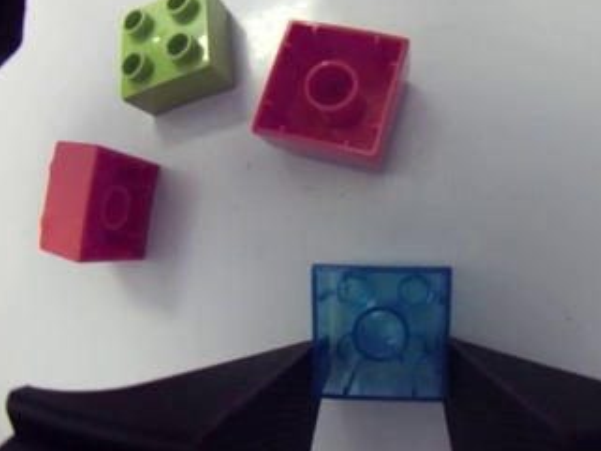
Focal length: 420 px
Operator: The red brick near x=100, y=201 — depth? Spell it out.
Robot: eleven centimetres
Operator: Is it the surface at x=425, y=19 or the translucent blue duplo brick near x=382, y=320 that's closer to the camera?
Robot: the translucent blue duplo brick near x=382, y=320
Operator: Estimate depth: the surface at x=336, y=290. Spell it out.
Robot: ten centimetres
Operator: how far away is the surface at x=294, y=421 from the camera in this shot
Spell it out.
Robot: eight centimetres
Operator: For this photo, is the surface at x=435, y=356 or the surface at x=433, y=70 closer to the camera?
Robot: the surface at x=435, y=356
